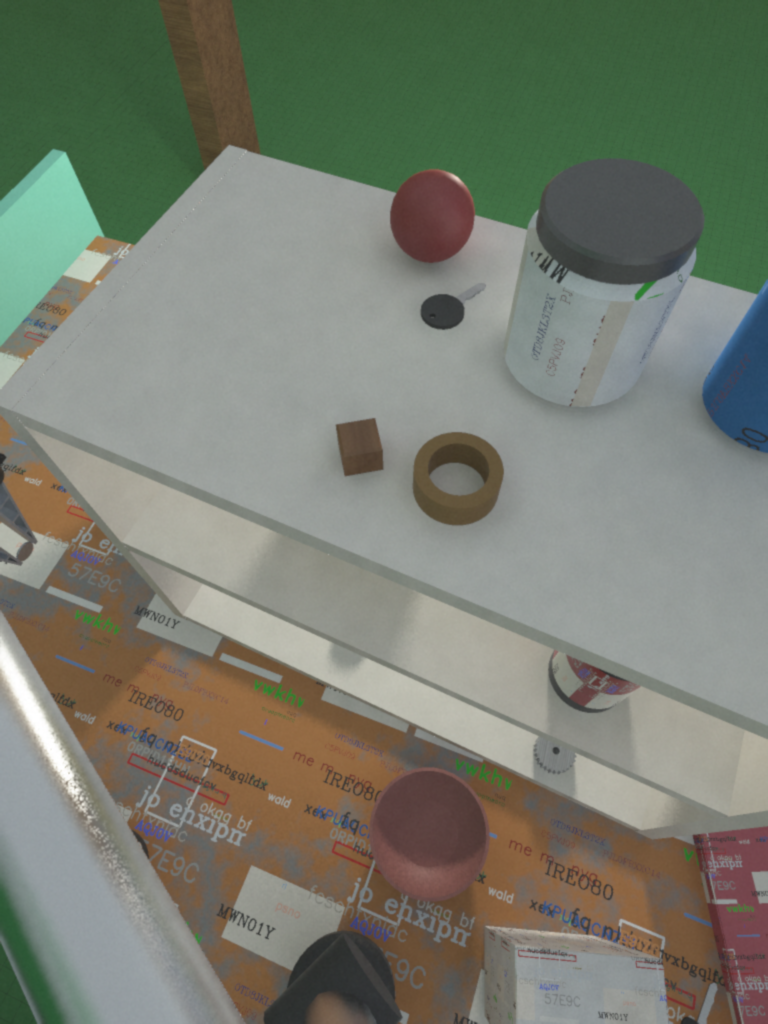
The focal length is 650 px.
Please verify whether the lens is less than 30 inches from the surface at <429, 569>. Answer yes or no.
Yes
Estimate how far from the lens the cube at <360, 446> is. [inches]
13.5
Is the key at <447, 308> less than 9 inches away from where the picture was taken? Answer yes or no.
No
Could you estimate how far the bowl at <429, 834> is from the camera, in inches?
23.8
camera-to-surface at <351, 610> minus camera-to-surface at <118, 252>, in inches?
-19.2
